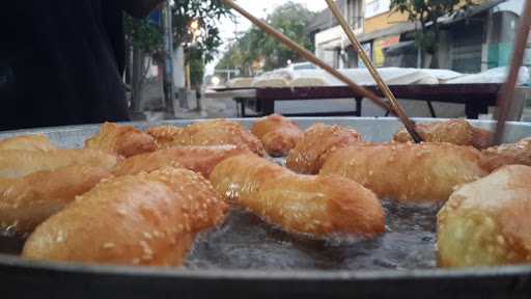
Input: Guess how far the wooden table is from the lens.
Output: 3.90 metres.
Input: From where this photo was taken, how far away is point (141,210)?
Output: Somewhere near 2.01 metres.
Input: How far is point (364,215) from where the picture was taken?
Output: Approximately 2.08 metres.
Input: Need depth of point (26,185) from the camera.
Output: Point (26,185) sits about 2.14 metres away.
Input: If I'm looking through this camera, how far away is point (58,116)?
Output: 2.83 metres or so.
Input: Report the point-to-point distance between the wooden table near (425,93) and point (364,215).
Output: Around 1.96 metres.
